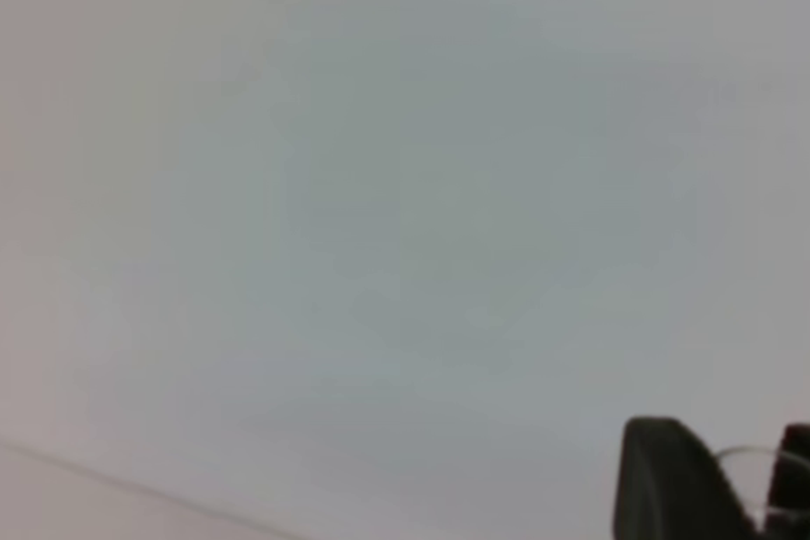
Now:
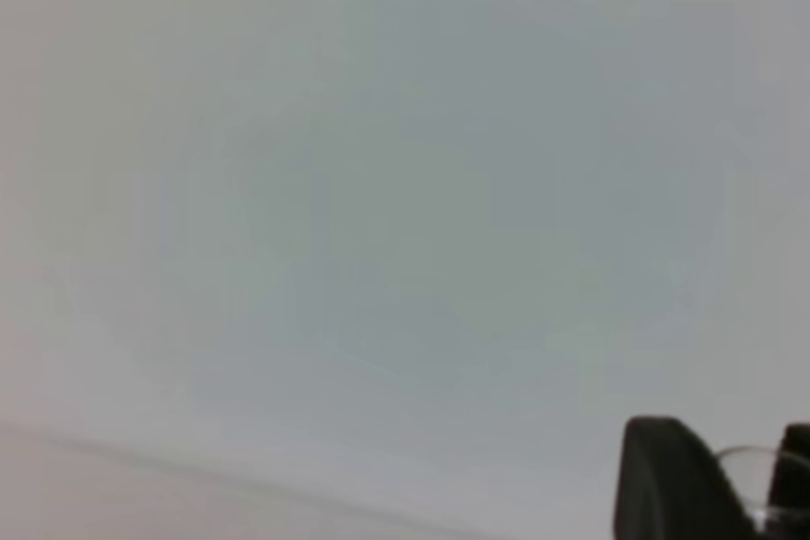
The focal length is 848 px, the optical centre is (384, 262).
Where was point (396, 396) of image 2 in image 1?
[521, 528]
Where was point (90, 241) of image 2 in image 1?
[281, 398]
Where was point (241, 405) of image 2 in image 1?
[396, 522]
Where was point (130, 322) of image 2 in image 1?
[311, 456]
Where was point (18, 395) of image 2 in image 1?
[227, 498]
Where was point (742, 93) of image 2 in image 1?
[799, 338]
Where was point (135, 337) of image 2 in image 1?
[314, 467]
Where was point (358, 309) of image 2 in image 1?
[489, 464]
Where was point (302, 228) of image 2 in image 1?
[443, 403]
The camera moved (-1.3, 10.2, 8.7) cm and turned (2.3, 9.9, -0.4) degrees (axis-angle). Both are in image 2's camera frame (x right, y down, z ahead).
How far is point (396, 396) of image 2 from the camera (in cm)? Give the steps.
Match in image 1: (521, 528)
Lens distortion: small
With the camera's turn undone = (521, 528) rotated by (-2.3, -9.9, 0.4) degrees = (372, 563)
Shift in y = 563 − 396 = 167 px
Pixels from centre = 563 − 262 = 301 px
Depth = (focal length × move down − pixels from centre × move ahead) / shift = (848 × 10.2 − 301 × 8.7) / 167 = (8649.6 − 2618.7) / 167 = 6030.9 / 167 = 36.1 cm
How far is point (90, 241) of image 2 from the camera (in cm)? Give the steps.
Match in image 1: (281, 398)
Lens distortion: small
With the camera's turn undone = (281, 398) rotated by (-2.3, -9.9, 0.4) degrees = (125, 438)
Shift in y = 438 − 241 = 197 px
Pixels from centre = 438 − 262 = 176 px
Depth = (focal length × move down − pixels from centre × move ahead) / shift = (848 × 10.2 − 176 × 8.7) / 197 = (8649.6 − 1531.2) / 197 = 7118.4 / 197 = 36.1 cm
